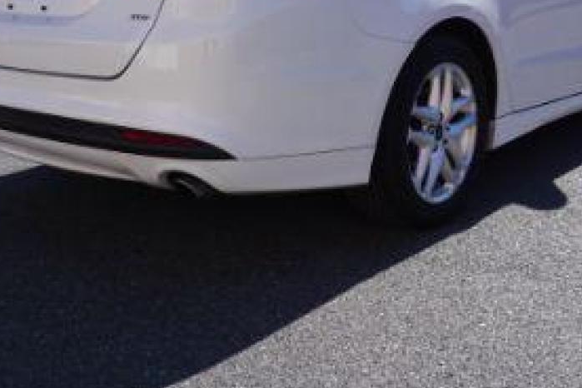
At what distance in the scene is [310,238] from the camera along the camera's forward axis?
3734mm

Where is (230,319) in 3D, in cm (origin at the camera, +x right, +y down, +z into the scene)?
(-19, 39, 306)

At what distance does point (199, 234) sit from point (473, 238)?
1.07 metres

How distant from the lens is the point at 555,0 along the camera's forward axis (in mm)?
4224

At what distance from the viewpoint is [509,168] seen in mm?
4724

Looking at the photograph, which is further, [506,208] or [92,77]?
[506,208]

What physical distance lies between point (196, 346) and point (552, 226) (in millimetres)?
1699

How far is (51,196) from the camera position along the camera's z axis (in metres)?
4.22

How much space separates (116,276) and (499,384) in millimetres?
1384

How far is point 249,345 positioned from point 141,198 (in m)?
1.47

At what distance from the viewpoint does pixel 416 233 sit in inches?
148

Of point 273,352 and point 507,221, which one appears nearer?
point 273,352

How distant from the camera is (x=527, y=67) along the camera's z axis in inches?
162

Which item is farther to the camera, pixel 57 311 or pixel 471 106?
pixel 471 106

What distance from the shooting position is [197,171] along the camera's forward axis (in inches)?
117

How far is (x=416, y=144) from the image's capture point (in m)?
3.62

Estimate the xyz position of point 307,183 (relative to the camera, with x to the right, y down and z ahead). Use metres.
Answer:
(0.05, -0.04, 3.21)

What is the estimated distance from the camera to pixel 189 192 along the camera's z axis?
3197mm

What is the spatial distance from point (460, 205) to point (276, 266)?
890mm

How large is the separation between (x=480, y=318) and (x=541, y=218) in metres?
1.05

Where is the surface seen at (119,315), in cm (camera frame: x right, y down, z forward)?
(-55, 39, 307)
